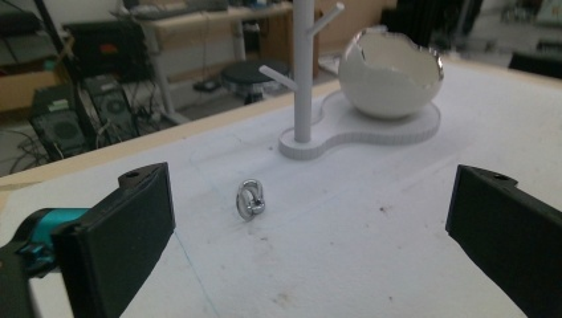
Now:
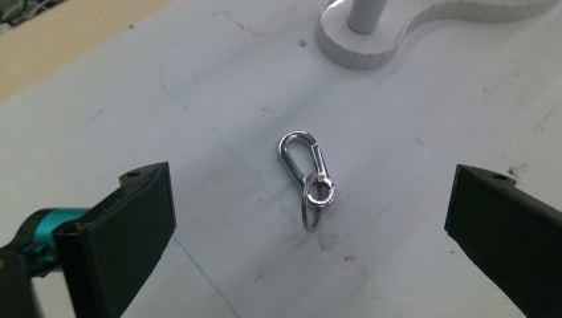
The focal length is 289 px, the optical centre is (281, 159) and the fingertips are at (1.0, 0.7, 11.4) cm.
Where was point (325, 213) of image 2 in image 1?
[257, 216]
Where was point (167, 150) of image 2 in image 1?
[181, 184]
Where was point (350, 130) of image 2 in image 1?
[284, 183]
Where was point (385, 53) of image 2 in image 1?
[311, 149]
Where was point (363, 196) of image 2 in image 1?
[282, 211]
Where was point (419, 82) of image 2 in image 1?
[333, 166]
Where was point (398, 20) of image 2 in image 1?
[323, 138]
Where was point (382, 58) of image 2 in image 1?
[311, 153]
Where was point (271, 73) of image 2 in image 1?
[248, 158]
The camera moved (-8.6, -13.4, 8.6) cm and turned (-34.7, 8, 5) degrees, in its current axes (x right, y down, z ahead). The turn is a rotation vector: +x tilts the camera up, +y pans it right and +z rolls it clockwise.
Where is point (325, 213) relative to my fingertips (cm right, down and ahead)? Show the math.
Match in image 1: (257, 216)
Lens distortion: small
Corrected for the turn = (257, 216) rotated by (34.7, -8, -5) degrees = (208, 36)
Shift in y = 36 − 213 = -177 px
Pixels from centre = 36 − 159 = -123 px
Depth = (focal length × move down − pixels from centre × move ahead) / shift = (289 × (-13.4) − (-123) × 8.6) / (-177) = (-3872.6 − (-1057.8)) / (-177) = -2814.8 / (-177) = 15.9 cm
Right of the camera = (x − centre x) × depth / focal length = (325 − 281) × 15.9 / 289 = 2.4 cm
Down from the camera = (y − centre y) × depth / focal length = (213 − 159) × 15.9 / 289 = 3.0 cm
From the fingertips = (right, down, depth) − fingertips = (2.4, 3.0, 15.9) − (1.0, 0.7, 11.4) = (1.4, 2.3, 4.5) cm
Is that point where the fingertips would close? no
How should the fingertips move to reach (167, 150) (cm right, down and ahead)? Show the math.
Match in image 1: (181, 184)
Lens distortion: small
Corrected for the turn = (181, 184) rotated by (34.7, -8, -5) degrees = (108, 2)
Shift in y = 2 − 150 = -148 px
Pixels from centre = 2 − 159 = -157 px
Depth = (focal length × move down − pixels from centre × move ahead) / shift = (289 × (-13.4) − (-157) × 8.6) / (-148) = (-3872.6 − (-1350.2)) / (-148) = -2522.4 / (-148) = 17.0 cm
Right of the camera = (x − centre x) × depth / focal length = (167 − 281) × 17.0 / 289 = -6.7 cm
Down from the camera = (y − centre y) × depth / focal length = (150 − 159) × 17.0 / 289 = -0.5 cm
From the fingertips = (right, down, depth) − fingertips = (-6.7, -0.5, 17.0) − (1.0, 0.7, 11.4) = (-7.7, -1.2, 5.6) cm
Is that point where the fingertips would close? no
